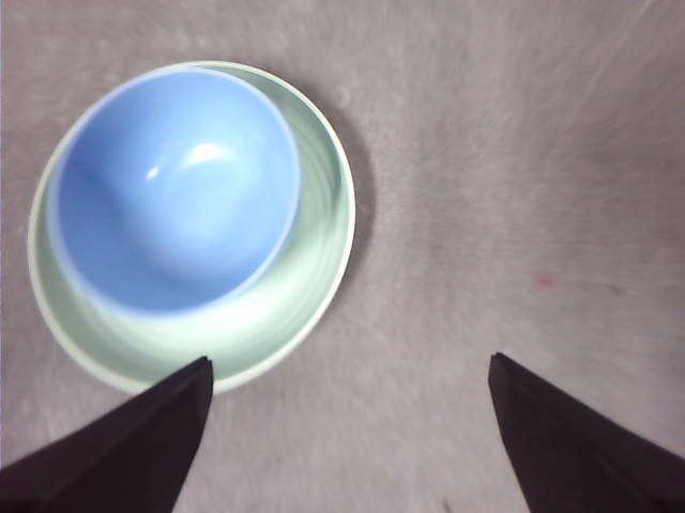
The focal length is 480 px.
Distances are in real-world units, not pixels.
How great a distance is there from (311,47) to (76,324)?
0.753ft

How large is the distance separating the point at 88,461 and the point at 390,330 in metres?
0.214

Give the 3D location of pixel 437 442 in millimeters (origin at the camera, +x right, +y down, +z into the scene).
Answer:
(47, 103, 265)

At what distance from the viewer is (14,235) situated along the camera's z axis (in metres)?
0.327

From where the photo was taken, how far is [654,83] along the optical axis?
0.288 metres

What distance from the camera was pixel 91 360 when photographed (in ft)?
0.906

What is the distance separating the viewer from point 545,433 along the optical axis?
0.093 meters

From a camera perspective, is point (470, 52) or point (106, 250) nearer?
point (106, 250)

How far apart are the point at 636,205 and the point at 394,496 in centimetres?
21.2

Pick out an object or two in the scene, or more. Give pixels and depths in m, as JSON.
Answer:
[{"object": "bowl", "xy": [177, 187], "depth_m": 0.312}, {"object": "plate", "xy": [320, 234], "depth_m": 0.290}]

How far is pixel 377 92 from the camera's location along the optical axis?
31.1 cm

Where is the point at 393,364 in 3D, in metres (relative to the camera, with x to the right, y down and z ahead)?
(0.024, 0.063, 0.276)

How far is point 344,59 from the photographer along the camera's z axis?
0.319 metres

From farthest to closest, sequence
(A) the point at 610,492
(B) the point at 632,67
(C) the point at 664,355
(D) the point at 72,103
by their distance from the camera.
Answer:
(D) the point at 72,103 → (B) the point at 632,67 → (C) the point at 664,355 → (A) the point at 610,492

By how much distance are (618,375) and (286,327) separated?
182 mm

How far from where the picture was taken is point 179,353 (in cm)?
28.9

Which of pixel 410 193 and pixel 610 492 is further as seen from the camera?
pixel 410 193

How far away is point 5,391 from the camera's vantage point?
30.5cm
